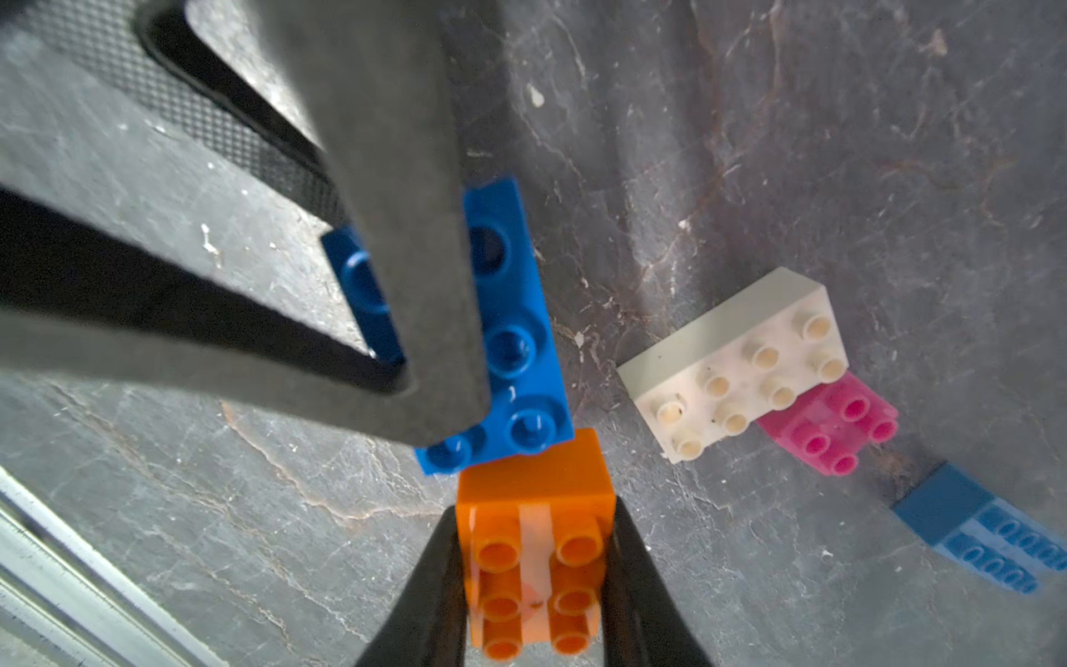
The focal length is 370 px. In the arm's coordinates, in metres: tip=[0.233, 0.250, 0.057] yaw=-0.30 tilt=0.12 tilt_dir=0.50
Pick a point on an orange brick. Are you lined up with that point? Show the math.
Orange brick: at (537, 554)
Going straight down, the gripper lands at: (527, 535)
Error right in the picture ~ 0.002 m
Error up in the picture ~ 0.005 m (as if seen from straight overhead; perspective puts the point's pixel below the landing spot)
Picture right, in the arm's axes = (cos(yaw), sin(yaw)) = (cos(-0.30), sin(-0.30)) = (0.955, -0.296)
Picture up, in the arm's axes = (-sin(yaw), cos(yaw)) = (0.296, 0.955)
Move = error right * picture right + error up * picture up = 0.002 * (0.955, -0.296) + 0.005 * (0.296, 0.955) = (0.003, 0.004) m
New position = tip + move = (0.233, 0.250) + (0.003, 0.004) = (0.236, 0.254) m
Length of the move = sqrt(0.003**2 + 0.004**2) = 0.005 m
Lined up (within 0.02 m)? 0.005 < 0.02, so yes
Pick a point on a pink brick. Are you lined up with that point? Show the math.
Pink brick: at (831, 428)
Going straight down, the gripper lands at: (527, 535)
Error right in the picture ~ 0.112 m
Error up in the picture ~ 0.001 m
Picture right, in the arm's axes = (cos(yaw), sin(yaw)) = (cos(-0.30), sin(-0.30)) = (0.955, -0.296)
Picture up, in the arm's axes = (-sin(yaw), cos(yaw)) = (0.296, 0.955)
Move = error right * picture right + error up * picture up = 0.112 * (0.955, -0.296) + 0.001 * (0.296, 0.955) = (0.107, -0.032) m
New position = tip + move = (0.233, 0.250) + (0.107, -0.032) = (0.340, 0.218) m
Length of the move = sqrt(0.107**2 + (-0.032)**2) = 0.112 m
Lined up (within 0.02 m)? 0.112 >= 0.02, so no
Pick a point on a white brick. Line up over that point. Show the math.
White brick: at (740, 357)
Going straight down, the gripper lands at: (527, 535)
Error right in the picture ~ 0.071 m
Error up in the picture ~ 0.029 m
Picture right, in the arm's axes = (cos(yaw), sin(yaw)) = (cos(-0.30), sin(-0.30)) = (0.955, -0.296)
Picture up, in the arm's axes = (-sin(yaw), cos(yaw)) = (0.296, 0.955)
Move = error right * picture right + error up * picture up = 0.071 * (0.955, -0.296) + 0.029 * (0.296, 0.955) = (0.076, 0.007) m
New position = tip + move = (0.233, 0.250) + (0.076, 0.007) = (0.309, 0.257) m
Length of the move = sqrt(0.076**2 + 0.007**2) = 0.076 m
Already lined up (within 0.02 m)? 0.076 >= 0.02, so no
